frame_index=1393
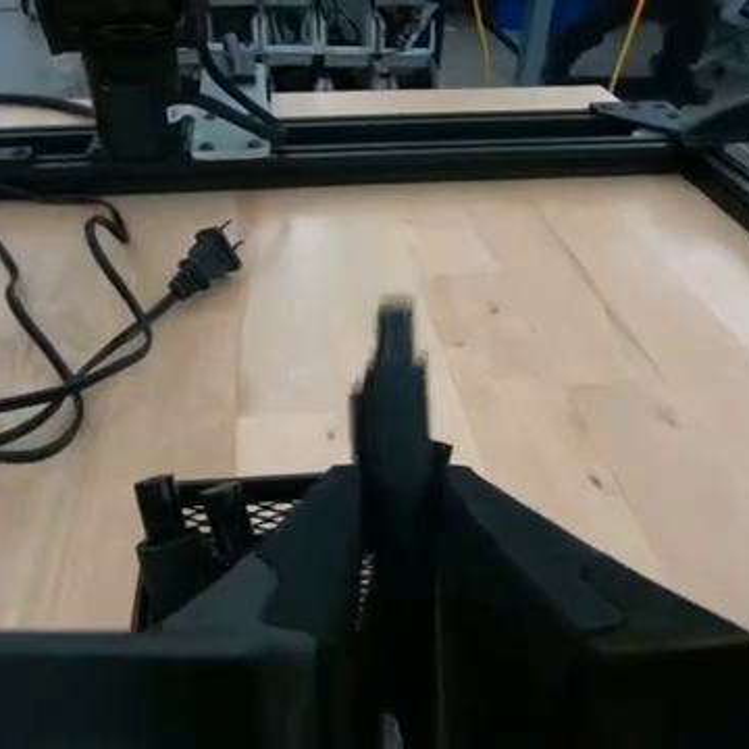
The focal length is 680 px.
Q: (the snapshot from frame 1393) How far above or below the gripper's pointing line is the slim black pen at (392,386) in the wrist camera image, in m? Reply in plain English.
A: 0.018 m up.
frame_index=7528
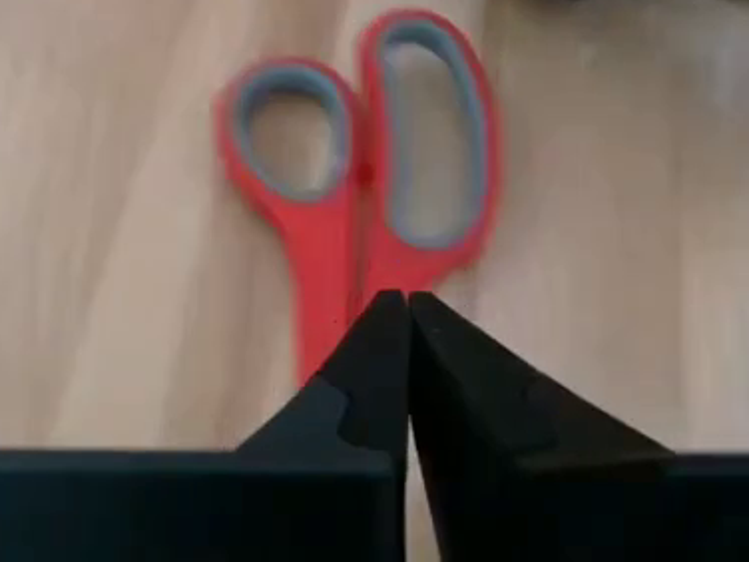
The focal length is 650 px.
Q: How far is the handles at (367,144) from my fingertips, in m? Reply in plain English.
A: About 0.076 m from the handles at (367,144).
